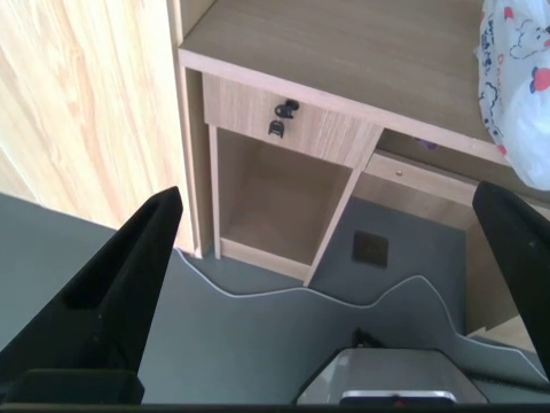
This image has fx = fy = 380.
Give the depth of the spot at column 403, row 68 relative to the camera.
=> 23.6 inches.
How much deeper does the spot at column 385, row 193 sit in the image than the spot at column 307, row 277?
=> 8.2 inches.
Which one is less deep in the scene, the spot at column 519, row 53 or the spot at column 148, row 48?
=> The spot at column 519, row 53.
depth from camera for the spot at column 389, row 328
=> 42.4 inches.
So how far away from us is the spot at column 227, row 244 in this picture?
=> 41.6 inches.
